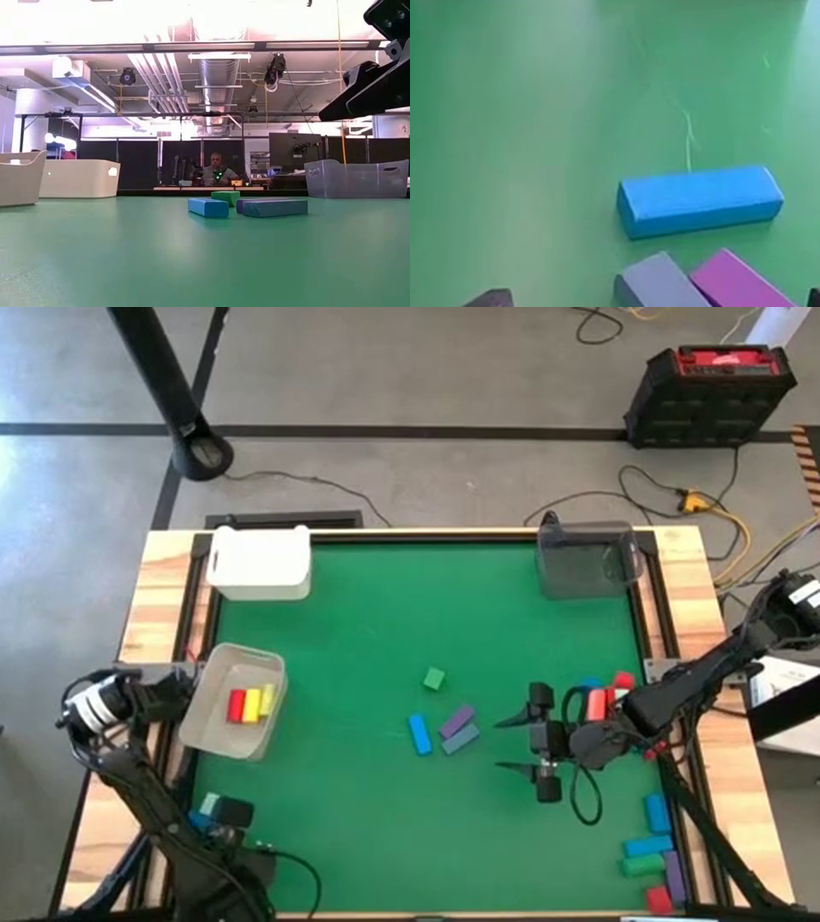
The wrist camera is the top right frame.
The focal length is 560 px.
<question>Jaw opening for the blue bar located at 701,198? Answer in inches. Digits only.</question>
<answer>1.1</answer>
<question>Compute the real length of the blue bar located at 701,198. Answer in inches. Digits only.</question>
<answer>3.0</answer>
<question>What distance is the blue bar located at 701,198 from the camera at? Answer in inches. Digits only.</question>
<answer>10.1</answer>
